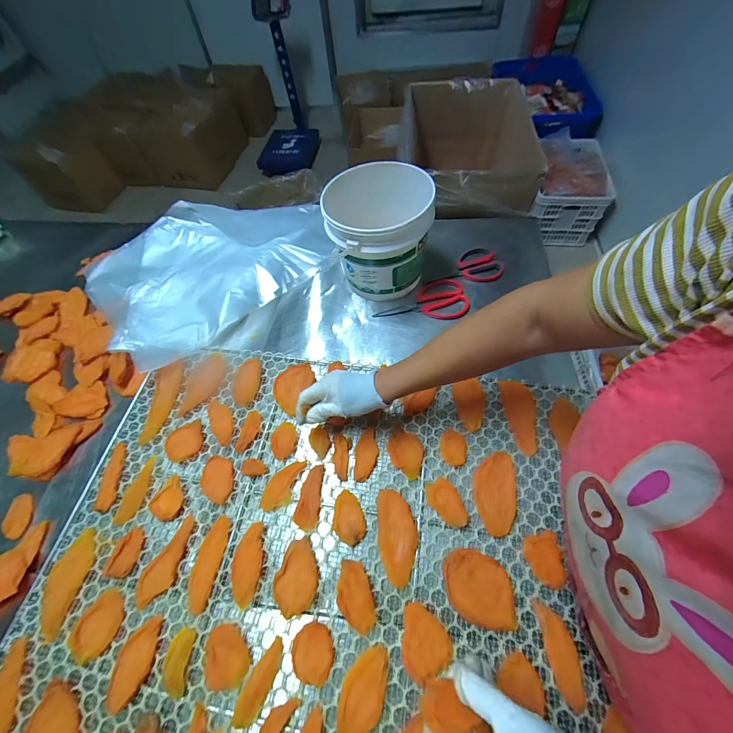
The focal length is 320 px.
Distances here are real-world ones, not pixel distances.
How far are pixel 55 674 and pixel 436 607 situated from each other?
47.4cm

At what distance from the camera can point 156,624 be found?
414 millimetres

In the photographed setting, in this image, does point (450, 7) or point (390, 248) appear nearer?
point (390, 248)

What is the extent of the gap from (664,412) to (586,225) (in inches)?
60.95

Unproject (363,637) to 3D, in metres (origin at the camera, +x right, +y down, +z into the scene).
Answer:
(-0.003, 0.334, 0.396)

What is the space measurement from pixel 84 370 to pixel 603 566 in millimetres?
815

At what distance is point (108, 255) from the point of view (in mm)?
773

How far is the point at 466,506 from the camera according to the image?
456 millimetres

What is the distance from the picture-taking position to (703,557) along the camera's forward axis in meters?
0.180

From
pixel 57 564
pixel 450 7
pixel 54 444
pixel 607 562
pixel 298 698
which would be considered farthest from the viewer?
pixel 450 7

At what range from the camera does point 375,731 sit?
0.353 metres

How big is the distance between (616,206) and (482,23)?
131.9cm

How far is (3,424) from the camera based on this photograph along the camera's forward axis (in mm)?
613

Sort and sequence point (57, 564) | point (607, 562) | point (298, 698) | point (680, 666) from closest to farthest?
point (680, 666) < point (607, 562) < point (298, 698) < point (57, 564)

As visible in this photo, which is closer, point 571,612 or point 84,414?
point 571,612

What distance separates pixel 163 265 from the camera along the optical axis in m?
0.759

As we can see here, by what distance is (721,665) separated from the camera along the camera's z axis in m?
0.167

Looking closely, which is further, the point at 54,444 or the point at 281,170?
the point at 281,170

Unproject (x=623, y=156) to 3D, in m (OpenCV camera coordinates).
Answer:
(1.043, -0.856, 1.303)

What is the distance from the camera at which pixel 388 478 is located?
1.580ft

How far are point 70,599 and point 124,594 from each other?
0.071 metres

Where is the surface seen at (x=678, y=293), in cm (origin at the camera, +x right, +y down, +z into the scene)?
(20.8, -4.8, 21.3)

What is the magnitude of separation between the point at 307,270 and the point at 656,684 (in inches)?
28.26
